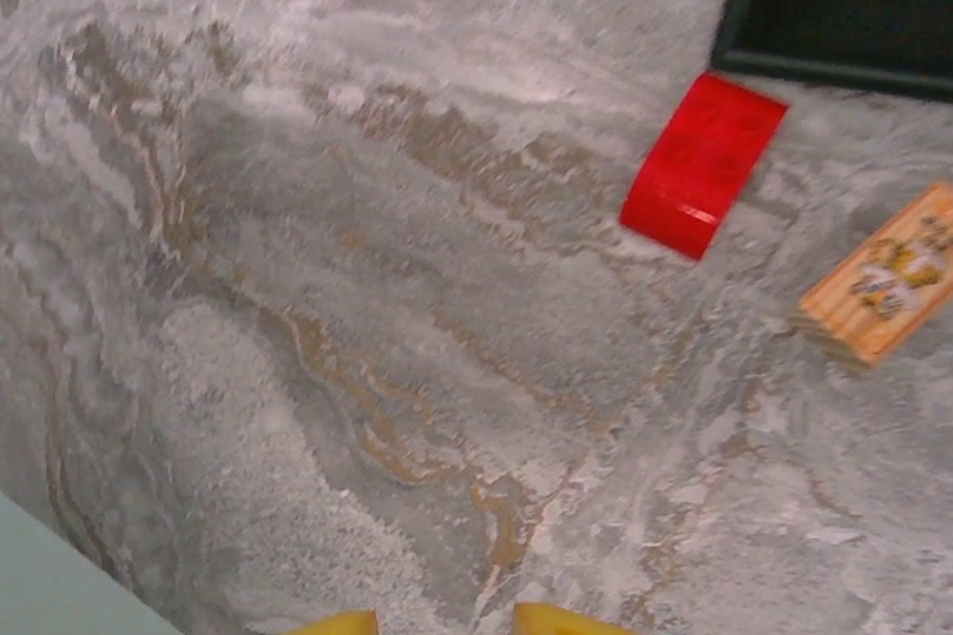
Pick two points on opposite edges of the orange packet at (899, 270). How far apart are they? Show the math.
True span ≈ 2.8 cm
Edge pixels: (871, 238), (934, 309)
Span in the image = √((934 - 871)² + (309 - 238)²) = 95 px
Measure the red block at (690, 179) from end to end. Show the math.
True span ≈ 5.7 cm
Edge pixels: (655, 241), (744, 87)
Span in the image = √((744 - 655)² + (241 - 87)²) = 178 px
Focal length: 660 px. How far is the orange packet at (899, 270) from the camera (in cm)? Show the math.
Distance = focal length × true span / span in the image = 660 × 2.8 / 95 = 19.5 cm
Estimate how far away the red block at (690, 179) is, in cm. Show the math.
Distance = focal length × true span / span in the image = 660 × 5.7 / 178 = 21.1 cm
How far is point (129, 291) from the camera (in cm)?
26.9
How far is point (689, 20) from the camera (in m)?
0.25
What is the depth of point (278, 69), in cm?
27.9
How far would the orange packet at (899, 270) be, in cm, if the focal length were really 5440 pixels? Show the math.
Distance = focal length × true span / span in the image = 5440 × 2.8 / 95 = 160.3 cm
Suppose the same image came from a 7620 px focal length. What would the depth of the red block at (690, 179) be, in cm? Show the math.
Distance = focal length × true span / span in the image = 7620 × 5.7 / 178 = 244.0 cm
